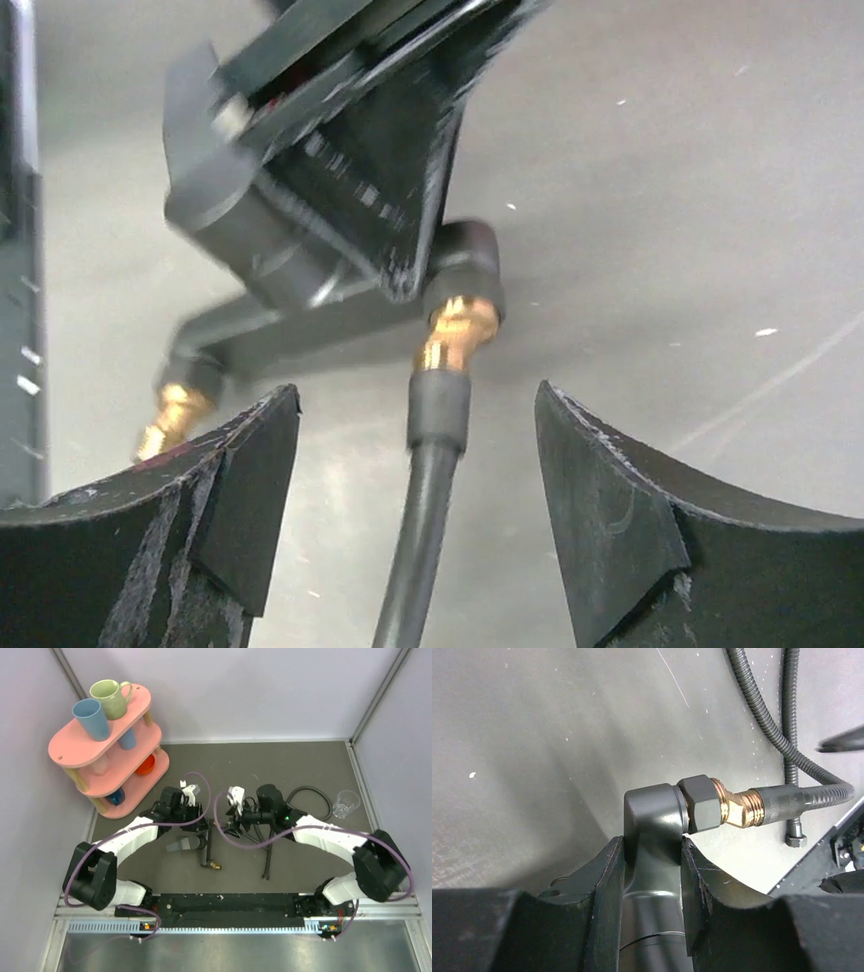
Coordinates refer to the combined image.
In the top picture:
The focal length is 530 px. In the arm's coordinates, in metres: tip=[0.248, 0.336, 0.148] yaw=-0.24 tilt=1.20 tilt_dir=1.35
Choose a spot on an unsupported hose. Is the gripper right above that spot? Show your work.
Unsupported hose: at (425, 513)
Where the gripper would land: (422, 412)
Error right in the picture: about 0.002 m
Error up in the picture: about -0.030 m
Picture right, in the arm's axes = (cos(yaw), sin(yaw)) = (cos(-0.24), sin(-0.24)) = (0.971, -0.238)
Picture up, in the arm's axes = (-sin(yaw), cos(yaw)) = (0.238, 0.971)
Move = error right * picture right + error up * picture up = 0.002 * (0.971, -0.238) + (-0.030) * (0.238, 0.971) = (-0.005, -0.030) m
Goal = tip + move = (0.248, 0.336) + (-0.005, -0.030) = (0.243, 0.306) m
Distance to move = sqrt((-0.005)^2 + (-0.030)^2) = 0.030 m
Lined up (within 0.02 m)? 0.030 >= 0.02, so no
